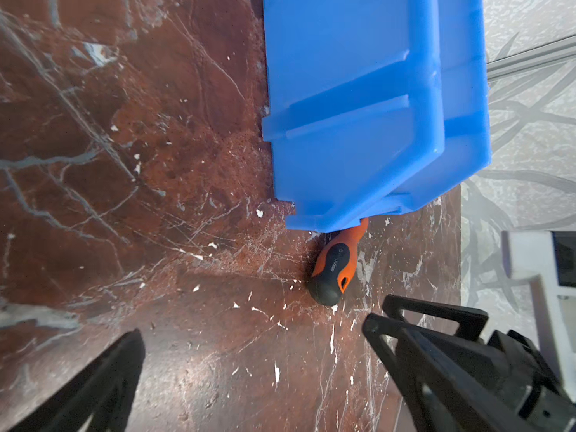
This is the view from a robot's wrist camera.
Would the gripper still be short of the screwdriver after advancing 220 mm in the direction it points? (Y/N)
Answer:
N
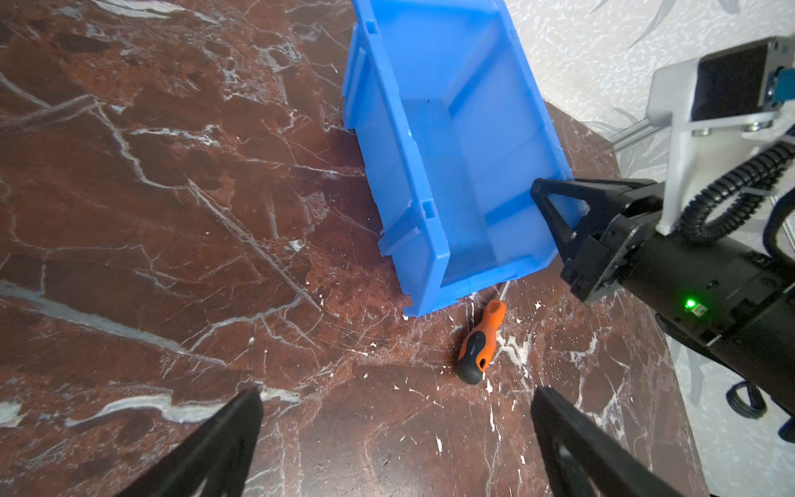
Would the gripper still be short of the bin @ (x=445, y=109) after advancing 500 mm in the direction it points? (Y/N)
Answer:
N
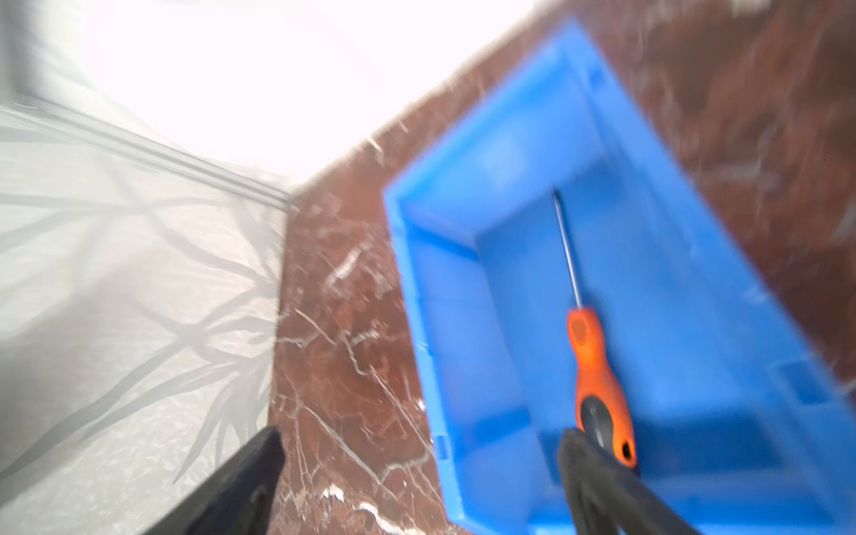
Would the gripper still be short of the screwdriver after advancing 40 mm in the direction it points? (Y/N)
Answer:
Y
